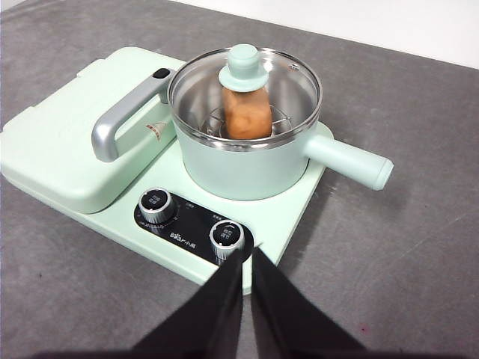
Which has fewer pixel columns between it and the image's right edge: the lid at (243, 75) or the curved steel handle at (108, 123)?
[A] the curved steel handle [B] the lid
B
Which side of the photo is the curved steel handle not on, left or right?
[A] right [B] left
A
